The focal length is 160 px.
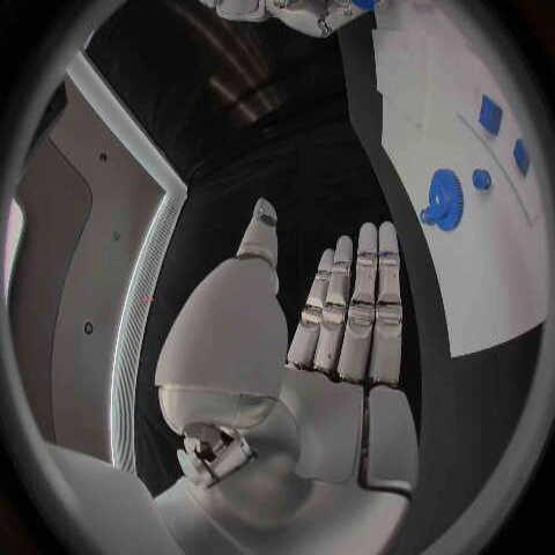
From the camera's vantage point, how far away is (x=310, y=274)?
2.360 ft

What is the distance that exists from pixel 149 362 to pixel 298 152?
72.73 inches

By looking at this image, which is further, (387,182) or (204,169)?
(204,169)

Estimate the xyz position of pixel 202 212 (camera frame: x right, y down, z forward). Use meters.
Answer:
(-0.695, -0.493, 1.301)

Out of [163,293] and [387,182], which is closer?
[387,182]

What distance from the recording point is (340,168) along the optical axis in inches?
33.19

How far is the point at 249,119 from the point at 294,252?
1073 millimetres

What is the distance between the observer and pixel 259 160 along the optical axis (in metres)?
1.21

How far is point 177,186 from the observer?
1.48 metres

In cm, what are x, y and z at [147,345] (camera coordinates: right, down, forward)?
(-118.6, 48.8, 107.3)

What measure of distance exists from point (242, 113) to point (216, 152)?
455mm

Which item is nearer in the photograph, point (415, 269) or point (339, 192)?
point (415, 269)

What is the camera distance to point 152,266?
1.23 m

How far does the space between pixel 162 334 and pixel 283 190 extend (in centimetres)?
128.1

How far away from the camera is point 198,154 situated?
1.33 m

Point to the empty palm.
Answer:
[335, 335]

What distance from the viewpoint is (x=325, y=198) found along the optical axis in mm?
823

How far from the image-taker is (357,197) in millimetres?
744
